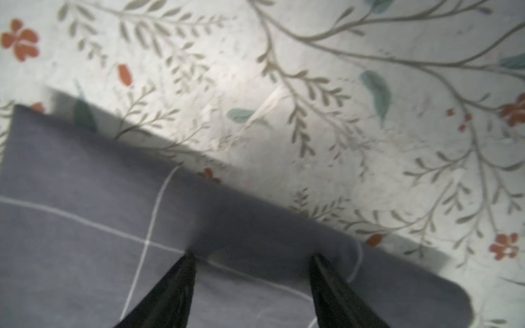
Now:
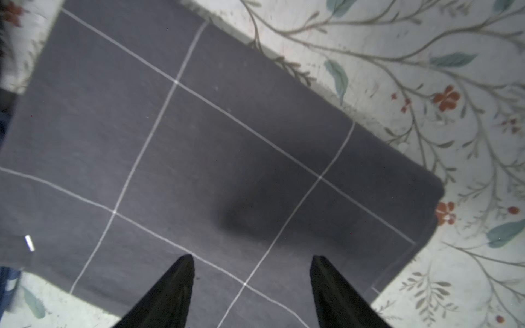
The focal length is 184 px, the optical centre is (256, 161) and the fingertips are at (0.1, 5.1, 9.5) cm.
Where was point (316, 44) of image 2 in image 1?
[349, 52]
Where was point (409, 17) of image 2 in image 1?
[474, 5]
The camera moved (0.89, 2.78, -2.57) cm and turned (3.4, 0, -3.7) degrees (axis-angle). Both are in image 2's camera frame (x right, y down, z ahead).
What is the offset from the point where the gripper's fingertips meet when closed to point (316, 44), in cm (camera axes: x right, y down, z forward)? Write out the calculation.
In image 1: (349, 52)
Lens distortion: small
Without the rotation = (349, 52) rotated by (-3.4, 0, 3.7) degrees = (352, 72)
Disparity in x = 352 - 316 = 36 px
Pixels from centre = 352 - 256 = 96 px
Depth = (focal length * move right - pixels from centre * move ahead) / disparity = (184 * 0.89 - 96 * (-2.57)) / 36 = (163.76 - (-246.72)) / 36 = 410.48 / 36 = 11.4 cm
Right of the camera ~ 3.7 cm
Down from the camera ~ -6.8 cm
Offset = (right, down, depth) - fingertips = (3.7, -6.8, 11.4) - (0.1, 5.1, 9.5) = (3.6, -11.9, 1.9) cm
Between the fingers? no
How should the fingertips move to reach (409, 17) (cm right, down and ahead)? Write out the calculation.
In image 1: (474, 5)
Lens distortion: small
Without the rotation = (474, 5) rotated by (-3.4, 0, 3.7) degrees = (473, 36)
Disparity in x = 473 - 409 = 64 px
Pixels from centre = 473 - 256 = 217 px
Depth = (focal length * move right - pixels from centre * move ahead) / disparity = (184 * 0.89 - 217 * (-2.57)) / 64 = (163.76 - (-557.69)) / 64 = 721.45 / 64 = 11.3 cm
Right of the camera ~ 9.4 cm
Down from the camera ~ -8.3 cm
Offset = (right, down, depth) - fingertips = (9.4, -8.3, 11.3) - (0.1, 5.1, 9.5) = (9.3, -13.4, 1.8) cm
Between the fingers? no
